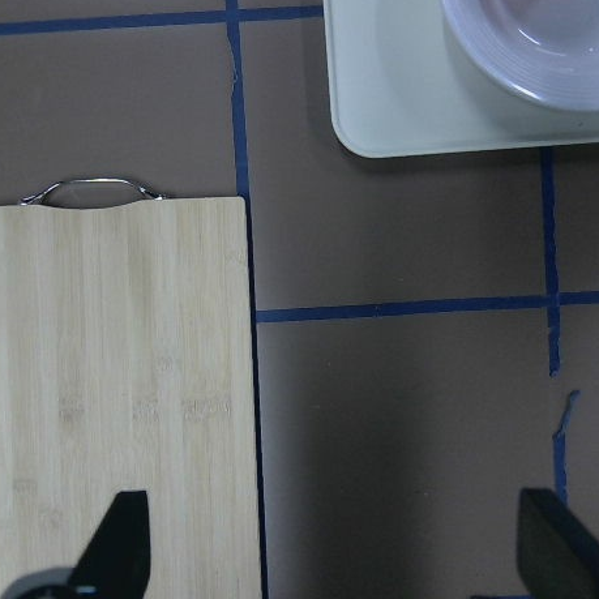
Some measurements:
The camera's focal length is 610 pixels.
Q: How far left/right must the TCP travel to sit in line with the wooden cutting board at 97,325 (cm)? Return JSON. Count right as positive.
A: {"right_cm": -15.7}
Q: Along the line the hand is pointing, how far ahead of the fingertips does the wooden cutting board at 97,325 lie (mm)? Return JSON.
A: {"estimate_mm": 306}
